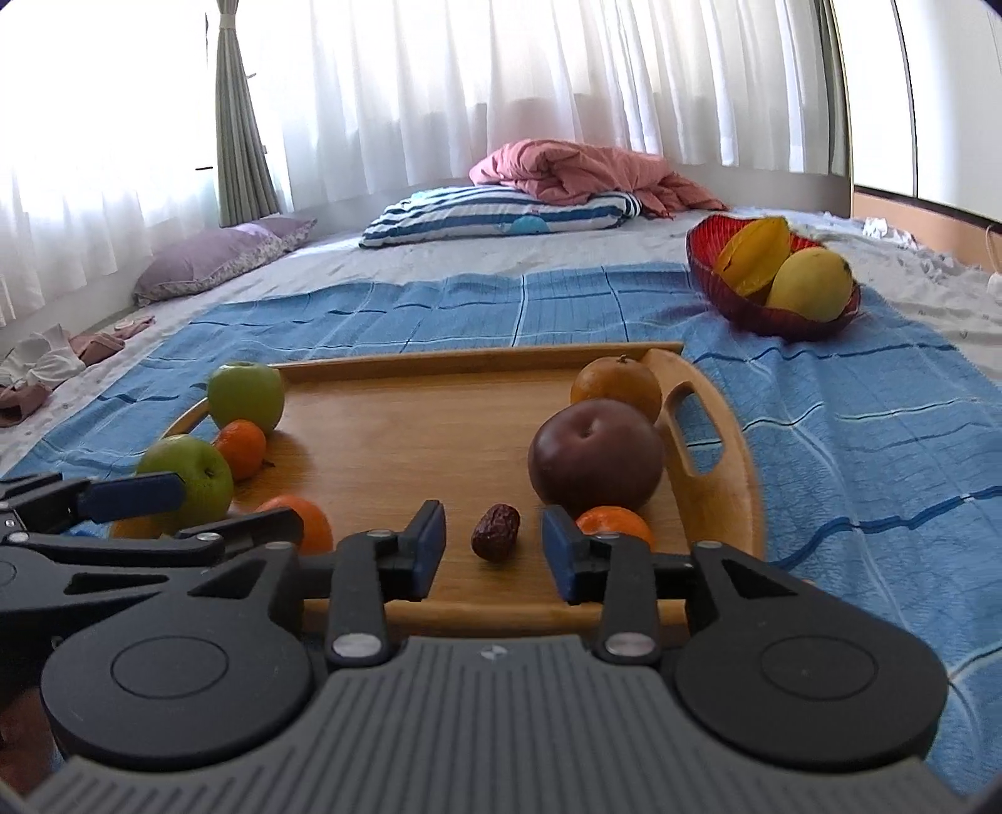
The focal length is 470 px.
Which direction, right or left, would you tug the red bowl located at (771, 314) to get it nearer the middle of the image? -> left
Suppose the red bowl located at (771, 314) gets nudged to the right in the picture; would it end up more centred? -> no
